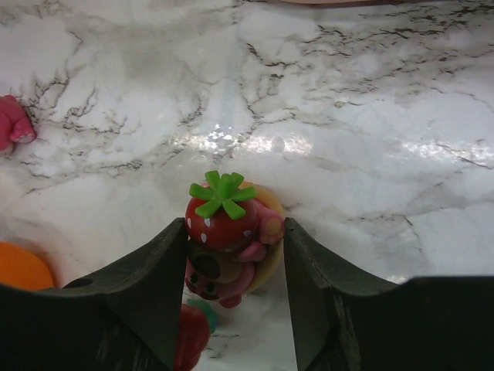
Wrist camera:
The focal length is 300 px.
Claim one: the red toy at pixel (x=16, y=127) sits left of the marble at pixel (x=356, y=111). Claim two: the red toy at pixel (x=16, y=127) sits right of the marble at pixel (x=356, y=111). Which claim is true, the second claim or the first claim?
the first claim
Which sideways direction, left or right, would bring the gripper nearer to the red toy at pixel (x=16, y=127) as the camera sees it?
left
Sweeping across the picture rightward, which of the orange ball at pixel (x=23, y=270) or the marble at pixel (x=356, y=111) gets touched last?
the marble
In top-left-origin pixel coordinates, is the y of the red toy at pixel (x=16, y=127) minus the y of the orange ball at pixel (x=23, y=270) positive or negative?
negative
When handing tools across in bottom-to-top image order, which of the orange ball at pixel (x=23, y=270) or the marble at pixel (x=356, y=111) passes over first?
the orange ball
